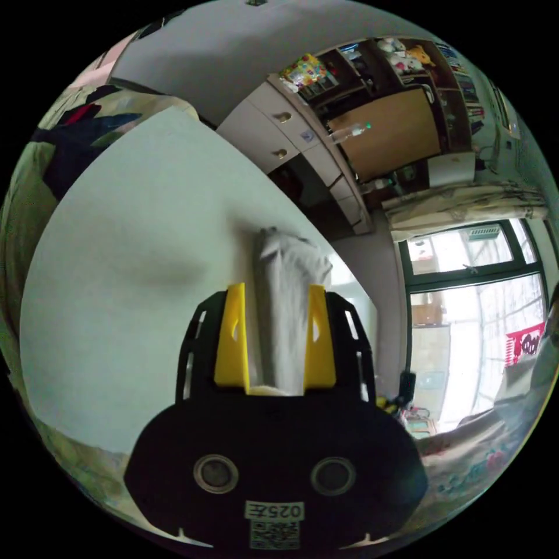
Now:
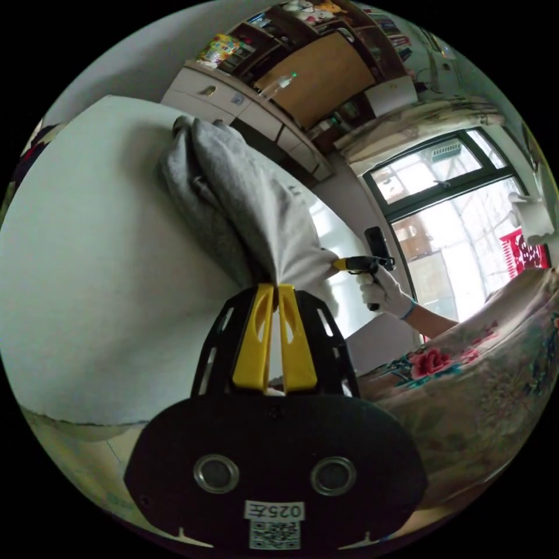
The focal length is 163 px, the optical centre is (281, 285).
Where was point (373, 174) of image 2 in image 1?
[409, 244]
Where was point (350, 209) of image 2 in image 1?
[377, 272]
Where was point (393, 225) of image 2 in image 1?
[411, 295]
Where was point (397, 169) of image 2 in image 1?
[432, 242]
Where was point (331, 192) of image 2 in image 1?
[364, 249]
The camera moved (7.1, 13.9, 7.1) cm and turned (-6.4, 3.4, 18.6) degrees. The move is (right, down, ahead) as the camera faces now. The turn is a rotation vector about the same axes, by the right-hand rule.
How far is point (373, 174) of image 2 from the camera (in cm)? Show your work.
Same point in image 1: (409, 244)
Lens distortion: too large to triangulate
Depth by eye ≈ 137.1 cm
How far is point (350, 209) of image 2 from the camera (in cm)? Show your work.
Same point in image 1: (377, 272)
Lens distortion: too large to triangulate
Depth by eye ≈ 122.5 cm
